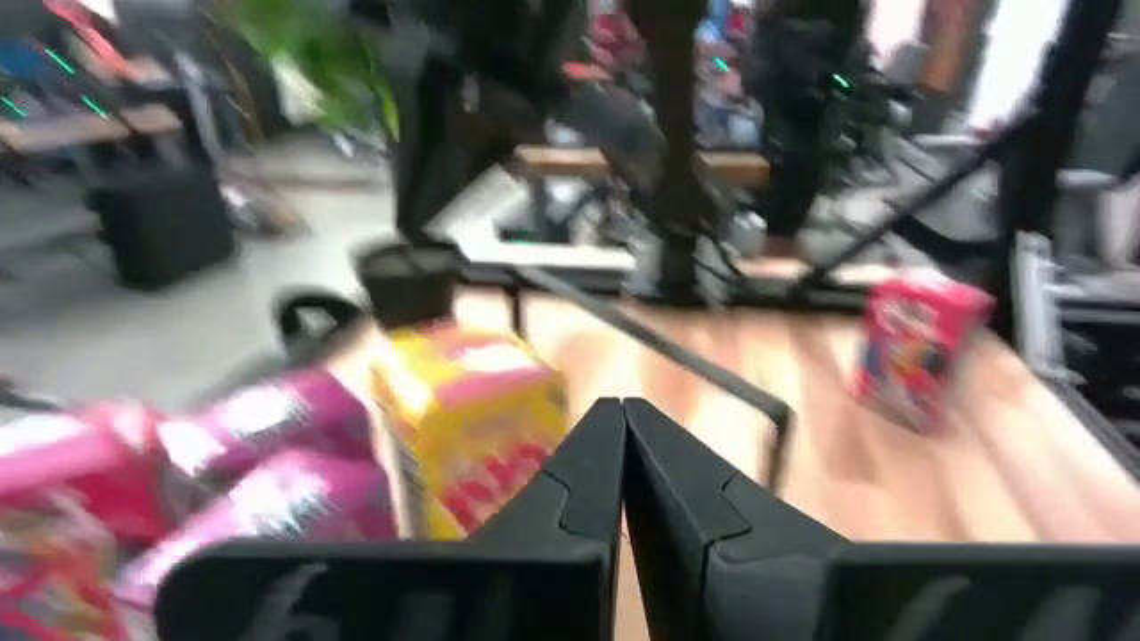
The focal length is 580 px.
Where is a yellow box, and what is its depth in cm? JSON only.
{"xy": [469, 392], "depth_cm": 24.7}
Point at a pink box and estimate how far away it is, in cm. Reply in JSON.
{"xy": [928, 310], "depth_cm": 46.5}
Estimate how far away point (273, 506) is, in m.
0.189
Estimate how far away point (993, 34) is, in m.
4.051
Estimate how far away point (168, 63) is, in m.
3.715
